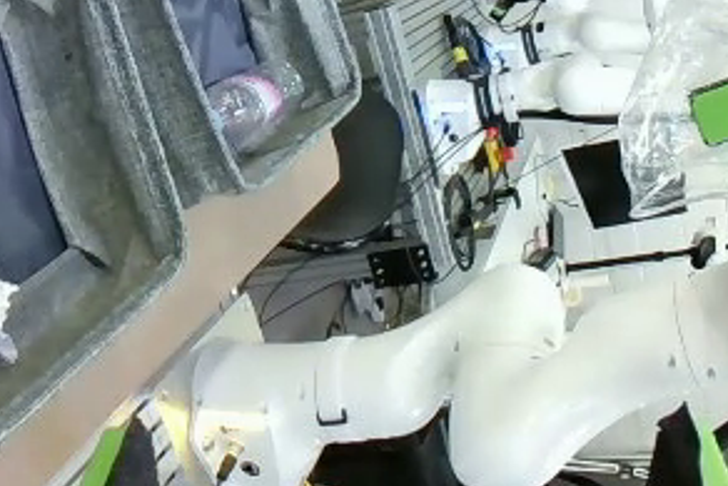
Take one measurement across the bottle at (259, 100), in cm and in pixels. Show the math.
Real span ≈ 5.9 cm
Edge pixels: (245, 72), (274, 130)
Apparent span = √((274 − 245)² + (130 − 72)²) = 65 px
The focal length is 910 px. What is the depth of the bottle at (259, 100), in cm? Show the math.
Depth = focal length × real span / apparent span = 910 × 5.9 / 65 = 82.6 cm
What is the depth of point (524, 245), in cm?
249.3
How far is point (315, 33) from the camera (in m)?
0.90
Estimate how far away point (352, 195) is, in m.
1.65
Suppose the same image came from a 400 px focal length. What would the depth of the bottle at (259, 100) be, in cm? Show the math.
Depth = focal length × real span / apparent span = 400 × 5.9 / 65 = 36.3 cm
